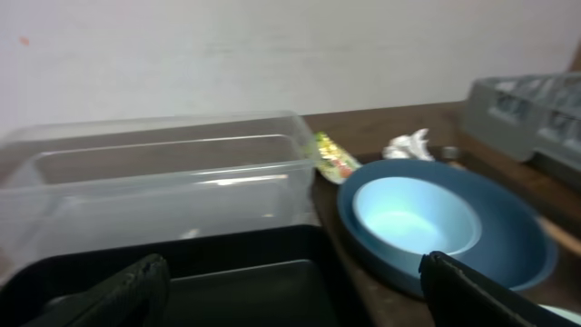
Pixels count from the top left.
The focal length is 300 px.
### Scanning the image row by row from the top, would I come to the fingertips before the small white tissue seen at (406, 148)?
No.

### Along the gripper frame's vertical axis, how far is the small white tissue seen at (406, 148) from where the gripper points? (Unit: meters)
Move the gripper 0.107 meters down.

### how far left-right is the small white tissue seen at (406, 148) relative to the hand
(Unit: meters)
Close to 0.175 meters to the right.

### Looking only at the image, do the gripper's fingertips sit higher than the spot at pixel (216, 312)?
Yes.

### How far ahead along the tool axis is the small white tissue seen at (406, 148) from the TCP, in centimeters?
I'd say 35.1 centimeters.

